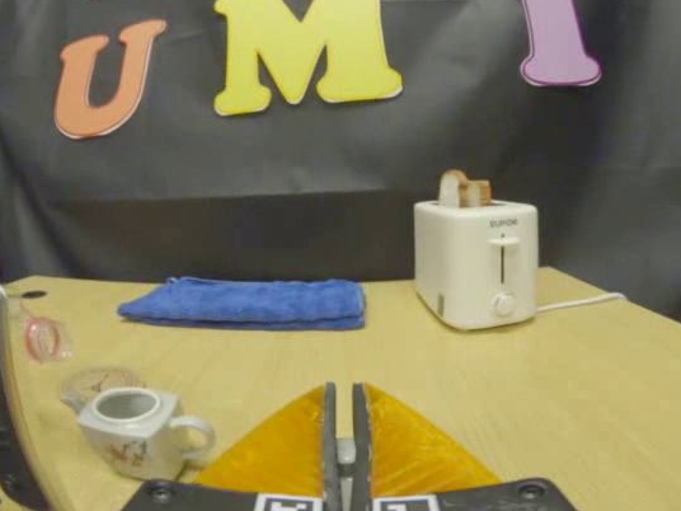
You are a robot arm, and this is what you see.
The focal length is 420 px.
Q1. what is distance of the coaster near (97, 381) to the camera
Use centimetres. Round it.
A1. In this image, the depth of the coaster near (97, 381) is roughly 35 cm.

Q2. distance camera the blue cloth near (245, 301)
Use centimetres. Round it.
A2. From the viewpoint of this photo, the blue cloth near (245, 301) is 57 cm away.

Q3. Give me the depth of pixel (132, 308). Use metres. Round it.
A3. Pixel (132, 308) is at a depth of 0.55 m.

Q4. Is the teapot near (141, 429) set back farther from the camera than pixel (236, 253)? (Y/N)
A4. N

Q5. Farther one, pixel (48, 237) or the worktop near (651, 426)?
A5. Out of pixel (48, 237) and the worktop near (651, 426), the one further from the camera is pixel (48, 237).

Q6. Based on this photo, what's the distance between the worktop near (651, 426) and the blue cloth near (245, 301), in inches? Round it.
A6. distance from the worktop near (651, 426) to the blue cloth near (245, 301) is roughly 20 in

